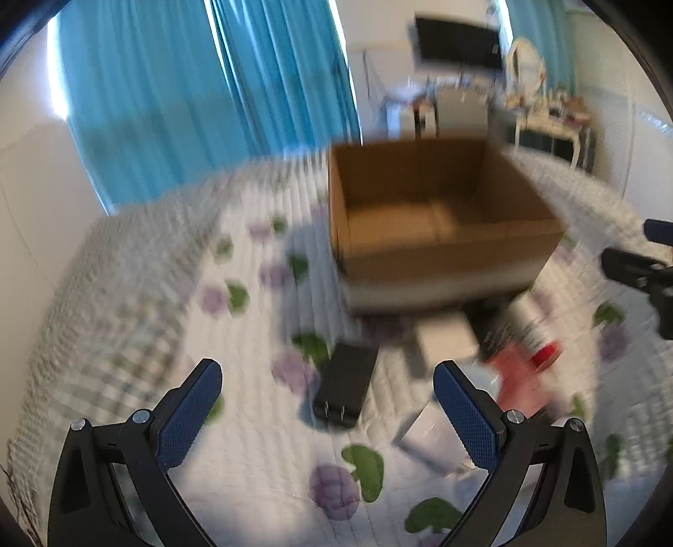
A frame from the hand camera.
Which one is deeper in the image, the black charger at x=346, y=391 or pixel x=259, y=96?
Of pixel x=259, y=96 and the black charger at x=346, y=391, the more remote from the camera is pixel x=259, y=96.

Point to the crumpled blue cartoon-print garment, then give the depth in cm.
I'd need a view that shows the crumpled blue cartoon-print garment, and this one doesn't.

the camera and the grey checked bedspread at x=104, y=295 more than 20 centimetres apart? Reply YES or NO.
YES

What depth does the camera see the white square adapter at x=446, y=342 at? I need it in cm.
Measured from the camera, the white square adapter at x=446, y=342 is 21.2 centimetres away.

